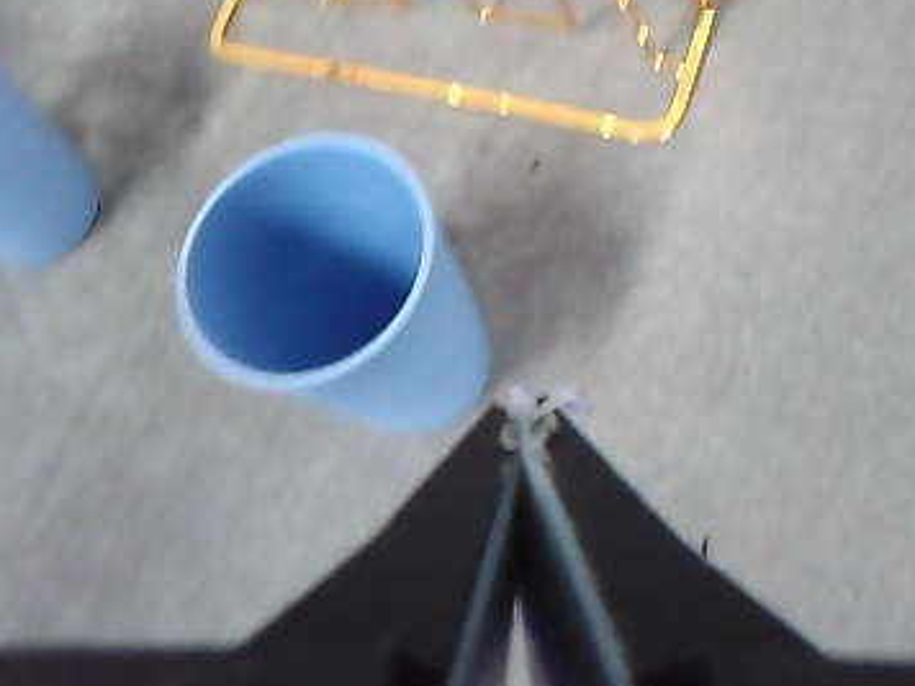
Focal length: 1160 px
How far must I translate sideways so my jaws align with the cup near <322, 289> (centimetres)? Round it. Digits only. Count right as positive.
-8
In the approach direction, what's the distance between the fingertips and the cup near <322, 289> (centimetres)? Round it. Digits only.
27
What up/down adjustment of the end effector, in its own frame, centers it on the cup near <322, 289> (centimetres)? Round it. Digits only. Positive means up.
-11
